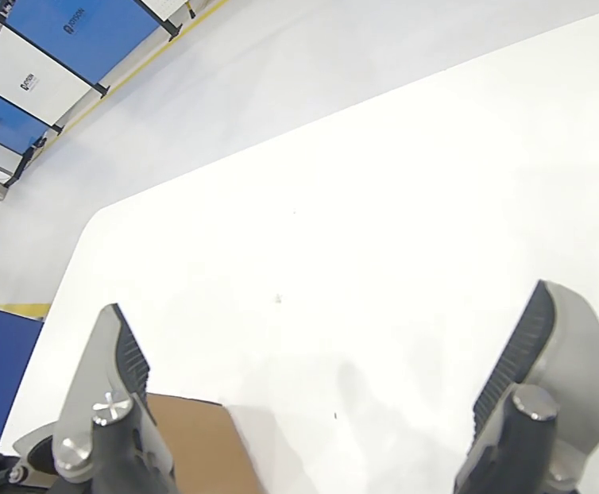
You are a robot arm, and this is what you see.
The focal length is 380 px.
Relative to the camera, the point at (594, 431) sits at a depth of 73 millimetres.
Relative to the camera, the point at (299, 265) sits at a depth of 307 millimetres.
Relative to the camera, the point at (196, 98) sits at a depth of 2430 millimetres.
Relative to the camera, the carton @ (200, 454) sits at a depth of 214 millimetres.
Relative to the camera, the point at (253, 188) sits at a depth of 398 millimetres.
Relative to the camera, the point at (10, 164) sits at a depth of 4759 millimetres.
